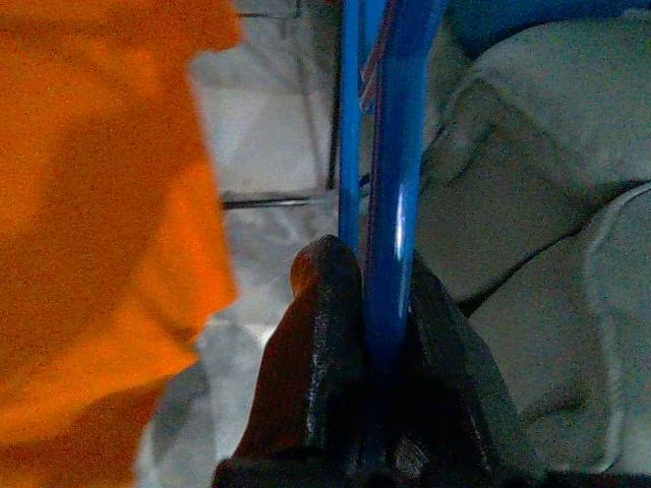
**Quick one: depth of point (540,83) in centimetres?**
roughly 36.3 cm

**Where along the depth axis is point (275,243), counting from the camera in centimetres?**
roughly 83.6 cm

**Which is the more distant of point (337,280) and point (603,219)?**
point (603,219)

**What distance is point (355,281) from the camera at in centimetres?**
roughly 7.5 cm

